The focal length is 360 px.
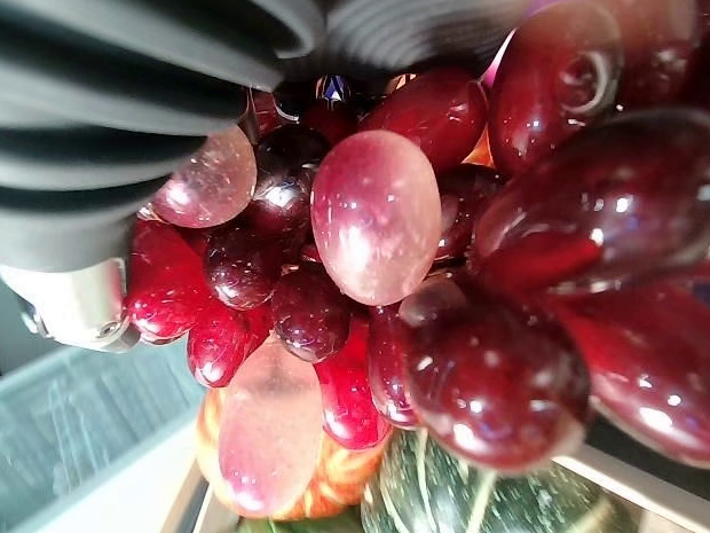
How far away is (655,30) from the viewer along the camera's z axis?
0.233ft

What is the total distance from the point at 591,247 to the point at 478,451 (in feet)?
0.127

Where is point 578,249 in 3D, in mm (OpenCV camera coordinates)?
(37, -3, 64)

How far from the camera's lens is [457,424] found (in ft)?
0.207

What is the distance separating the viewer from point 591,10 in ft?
0.250

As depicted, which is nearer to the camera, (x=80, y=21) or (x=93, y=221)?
(x=80, y=21)

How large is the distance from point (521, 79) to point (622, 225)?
0.041 metres

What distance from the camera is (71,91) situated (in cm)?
4.2

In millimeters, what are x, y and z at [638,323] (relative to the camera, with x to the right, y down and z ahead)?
(45, 9, 60)

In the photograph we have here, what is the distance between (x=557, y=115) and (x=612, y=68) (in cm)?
1.2

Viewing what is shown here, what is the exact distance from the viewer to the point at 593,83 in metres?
0.076

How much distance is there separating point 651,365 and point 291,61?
0.089 metres

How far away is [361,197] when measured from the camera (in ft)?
0.247

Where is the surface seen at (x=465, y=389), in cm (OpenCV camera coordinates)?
(1.9, 2.1, 6.3)

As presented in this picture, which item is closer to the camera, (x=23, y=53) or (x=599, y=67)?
(x=23, y=53)

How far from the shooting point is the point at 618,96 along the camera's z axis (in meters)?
0.075

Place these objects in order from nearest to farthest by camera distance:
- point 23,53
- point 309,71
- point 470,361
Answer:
point 23,53 < point 470,361 < point 309,71

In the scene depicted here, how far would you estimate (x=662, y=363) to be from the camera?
57 mm

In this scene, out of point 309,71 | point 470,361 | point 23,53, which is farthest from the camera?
point 309,71

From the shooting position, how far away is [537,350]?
0.201 feet

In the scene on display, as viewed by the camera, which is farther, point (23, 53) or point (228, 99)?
point (228, 99)

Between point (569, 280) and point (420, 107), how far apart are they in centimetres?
5.0
